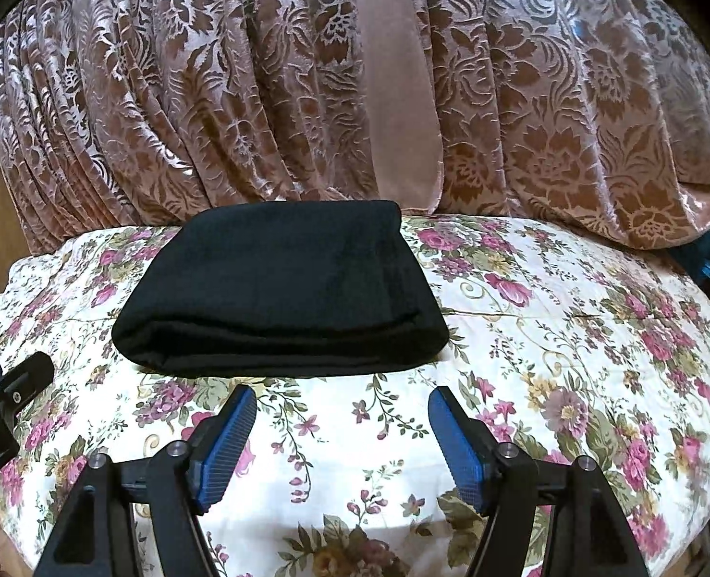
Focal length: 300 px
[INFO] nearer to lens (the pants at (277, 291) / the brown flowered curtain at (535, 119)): the pants
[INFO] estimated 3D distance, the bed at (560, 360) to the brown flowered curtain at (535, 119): 40.6cm
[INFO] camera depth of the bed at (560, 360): 23.9cm
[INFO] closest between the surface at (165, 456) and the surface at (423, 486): the surface at (165, 456)
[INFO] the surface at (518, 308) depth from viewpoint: 30.5cm
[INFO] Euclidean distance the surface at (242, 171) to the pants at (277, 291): 35.4cm
